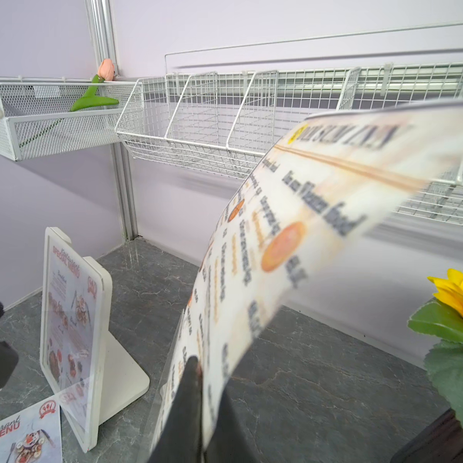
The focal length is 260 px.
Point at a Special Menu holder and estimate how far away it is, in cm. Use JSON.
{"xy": [95, 377], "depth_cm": 28.2}
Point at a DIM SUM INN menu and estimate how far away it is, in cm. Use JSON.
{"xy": [352, 161], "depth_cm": 6.7}
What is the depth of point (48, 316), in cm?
36.7
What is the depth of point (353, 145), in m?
0.07
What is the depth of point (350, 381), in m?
0.39
